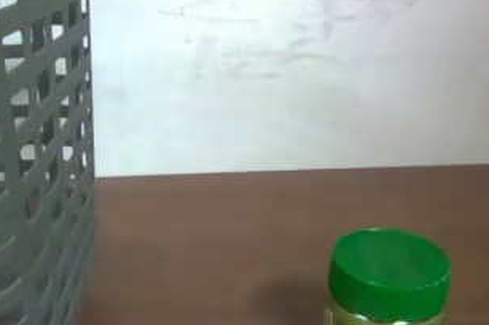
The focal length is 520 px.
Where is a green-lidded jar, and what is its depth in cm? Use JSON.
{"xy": [389, 279], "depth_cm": 27.5}
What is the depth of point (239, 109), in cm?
58.5
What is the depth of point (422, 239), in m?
0.30
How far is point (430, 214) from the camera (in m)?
0.51
